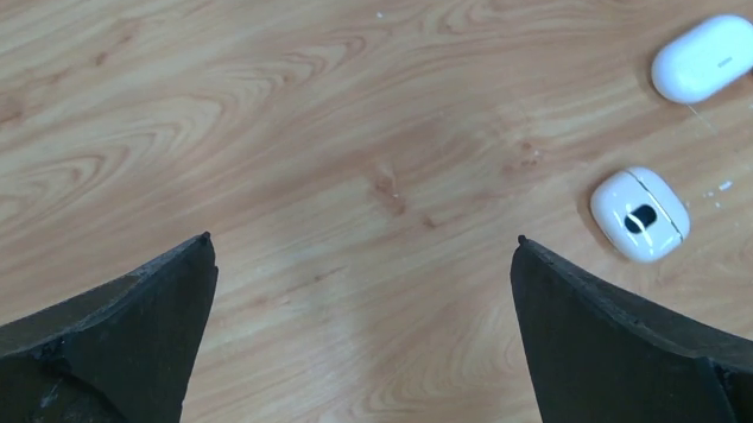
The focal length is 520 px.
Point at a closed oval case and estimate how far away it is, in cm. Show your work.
Position in the image: (706, 58)
Endpoints: (688, 31), (724, 86)
Size in the image = √((724 − 688)² + (86 − 31)²) = 66 px
True size ≈ 3.9 cm
Depth = focal length × true size / size in the image = 520 × 3.9 / 66 = 30.7 cm
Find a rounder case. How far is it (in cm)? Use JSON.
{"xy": [639, 214], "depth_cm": 29.4}
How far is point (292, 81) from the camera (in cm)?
33.5
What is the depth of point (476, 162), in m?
0.32
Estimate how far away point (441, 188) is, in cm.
32.3
